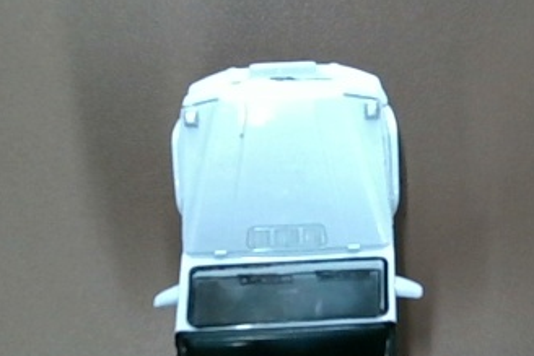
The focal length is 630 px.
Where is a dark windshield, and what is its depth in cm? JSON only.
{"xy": [305, 290], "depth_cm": 12.8}
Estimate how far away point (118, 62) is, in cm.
16.0
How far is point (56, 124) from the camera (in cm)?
16.2
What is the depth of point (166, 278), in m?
0.17
